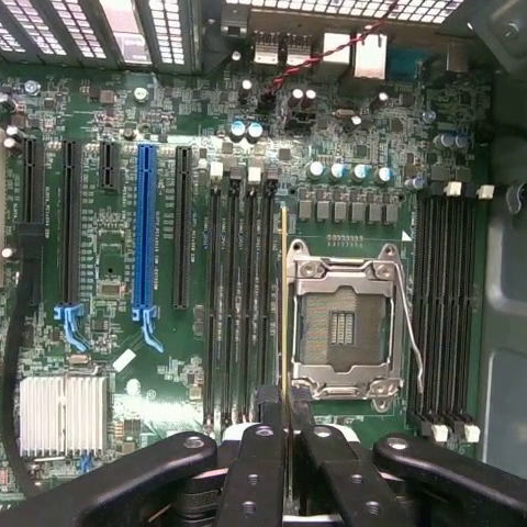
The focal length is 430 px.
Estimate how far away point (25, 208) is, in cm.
22.8
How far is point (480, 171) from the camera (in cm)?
26.5
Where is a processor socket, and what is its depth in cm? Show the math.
Pixel: (342, 324)
Opposite edges: (345, 257), (345, 399)
Apparent size = 399 − 257 = 142 px
Physical size ≈ 8.4 cm
Distance = focal length × physical size ÷ apparent size = 430 × 8.4 ÷ 142 = 25.4 cm
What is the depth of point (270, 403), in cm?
13.9
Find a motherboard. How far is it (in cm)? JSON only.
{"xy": [113, 253], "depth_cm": 24.4}
